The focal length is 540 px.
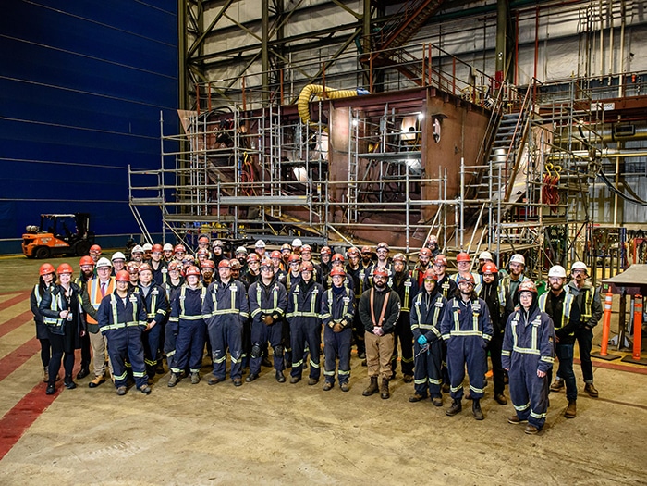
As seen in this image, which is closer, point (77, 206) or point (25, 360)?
point (25, 360)

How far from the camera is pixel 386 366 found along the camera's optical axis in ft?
24.5

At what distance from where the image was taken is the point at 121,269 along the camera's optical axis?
8.30 meters

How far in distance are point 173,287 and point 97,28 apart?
24000 millimetres

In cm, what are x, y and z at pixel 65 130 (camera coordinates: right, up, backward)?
(-1274, 556, -2652)

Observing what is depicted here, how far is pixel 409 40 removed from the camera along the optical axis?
23.3 m

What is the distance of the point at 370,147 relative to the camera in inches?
623

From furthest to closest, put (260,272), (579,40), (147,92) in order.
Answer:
(147,92), (579,40), (260,272)

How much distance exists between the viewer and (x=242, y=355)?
324 inches

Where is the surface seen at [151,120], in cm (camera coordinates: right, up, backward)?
(-974, 689, -3038)

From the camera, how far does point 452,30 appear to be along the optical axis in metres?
23.0

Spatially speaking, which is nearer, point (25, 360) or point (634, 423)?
point (634, 423)

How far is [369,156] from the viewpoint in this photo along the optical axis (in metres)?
13.7

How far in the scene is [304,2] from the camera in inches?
1069

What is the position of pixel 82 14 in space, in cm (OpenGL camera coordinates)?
(-1204, 1141, -2688)

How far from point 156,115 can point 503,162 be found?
73.8 feet

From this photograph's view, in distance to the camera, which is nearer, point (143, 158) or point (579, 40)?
point (579, 40)

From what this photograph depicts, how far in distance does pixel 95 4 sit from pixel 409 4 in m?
16.1

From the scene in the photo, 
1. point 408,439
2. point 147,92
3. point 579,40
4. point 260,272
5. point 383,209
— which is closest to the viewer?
point 408,439

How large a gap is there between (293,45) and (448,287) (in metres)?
23.0

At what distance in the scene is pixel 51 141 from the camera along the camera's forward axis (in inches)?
1028

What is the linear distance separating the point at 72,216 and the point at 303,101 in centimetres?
1541

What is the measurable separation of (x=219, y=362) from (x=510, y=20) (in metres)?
19.2
